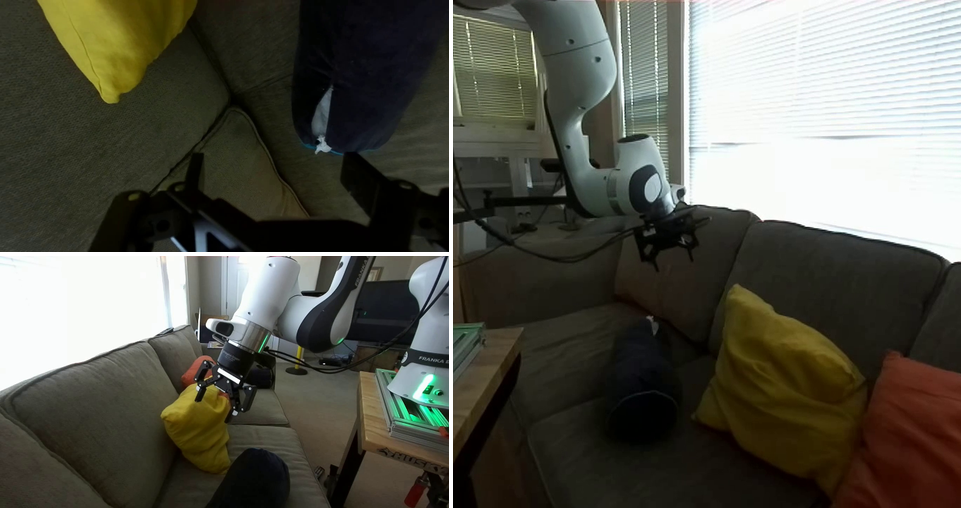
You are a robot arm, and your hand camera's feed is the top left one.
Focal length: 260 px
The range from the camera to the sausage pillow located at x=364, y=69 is 12.5 in.
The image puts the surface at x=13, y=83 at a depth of 10.9 in.
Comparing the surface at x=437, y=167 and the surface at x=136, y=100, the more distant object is the surface at x=437, y=167.
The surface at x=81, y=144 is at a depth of 12.4 in.
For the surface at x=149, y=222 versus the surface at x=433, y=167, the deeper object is the surface at x=433, y=167.
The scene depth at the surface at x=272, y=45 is 18.5 in.
